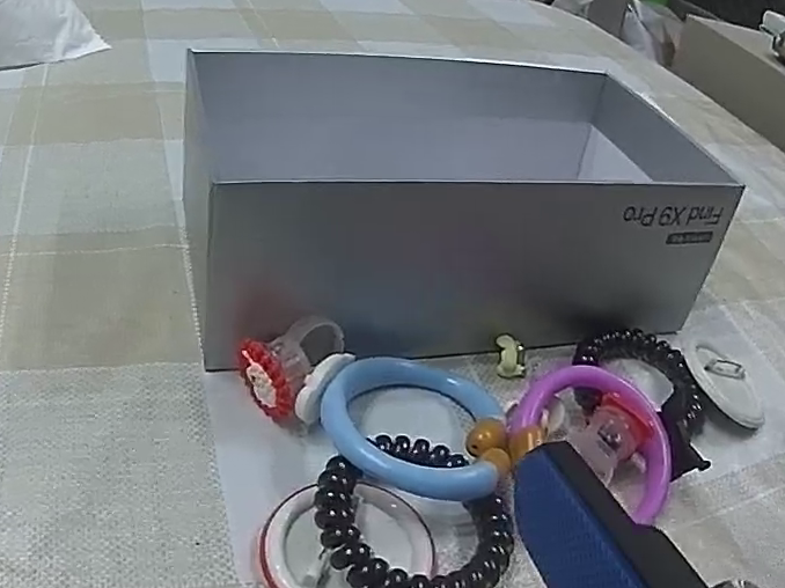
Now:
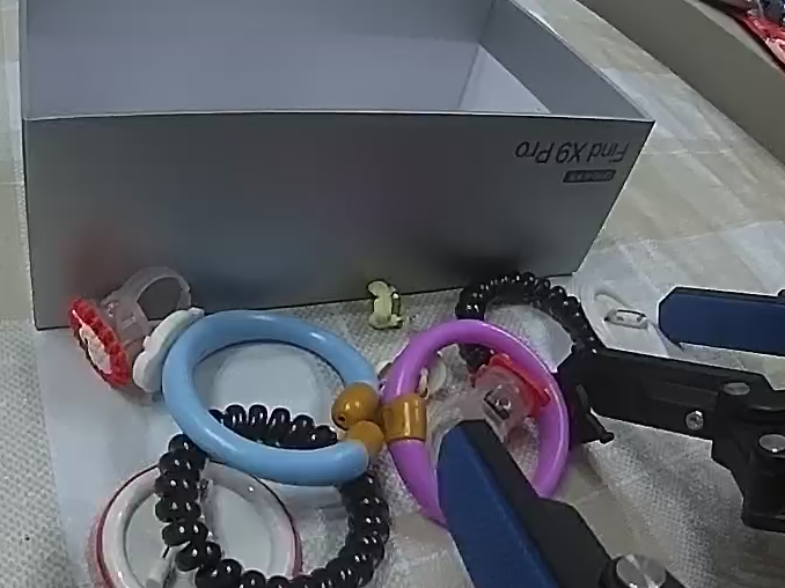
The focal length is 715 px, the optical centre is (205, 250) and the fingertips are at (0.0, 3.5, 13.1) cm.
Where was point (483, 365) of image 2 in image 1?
[596, 406]
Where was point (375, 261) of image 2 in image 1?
[501, 314]
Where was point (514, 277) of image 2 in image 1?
[624, 332]
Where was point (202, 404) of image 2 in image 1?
[357, 430]
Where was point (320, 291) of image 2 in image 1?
[454, 344]
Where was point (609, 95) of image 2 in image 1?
[710, 167]
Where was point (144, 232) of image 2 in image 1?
[306, 282]
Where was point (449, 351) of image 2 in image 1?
[566, 394]
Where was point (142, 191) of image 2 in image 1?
[312, 248]
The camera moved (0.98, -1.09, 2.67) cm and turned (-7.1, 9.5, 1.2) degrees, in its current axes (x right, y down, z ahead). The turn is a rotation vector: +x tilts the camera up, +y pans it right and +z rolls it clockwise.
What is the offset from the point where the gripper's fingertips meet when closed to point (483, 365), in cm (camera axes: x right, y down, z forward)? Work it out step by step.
Same point in image 1: (596, 406)
Lens distortion: too large to triangulate
Estimated depth ≈ 17.1 cm
Right of the camera ≈ 7.1 cm
Down from the camera ≈ 2.9 cm
Offset = (right, down, depth) - fingertips = (7.1, 2.9, 17.1) - (0.0, 3.5, 13.1) = (7.1, -0.6, 4.0) cm
Between the fingers? no
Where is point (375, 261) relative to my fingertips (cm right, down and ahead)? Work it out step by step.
Same point in image 1: (501, 314)
Lens distortion: too large to triangulate
Estimated depth ≈ 19.6 cm
Right of the camera = (x - centre x) · depth / focal length = (375 - 205) · 19.6 / 715 = 4.7 cm
Down from the camera = (y - centre y) · depth / focal length = (261 - 250) · 19.6 / 715 = 0.3 cm
Offset = (right, down, depth) - fingertips = (4.7, 0.3, 19.6) - (0.0, 3.5, 13.1) = (4.7, -3.2, 6.5) cm
Between the fingers? no
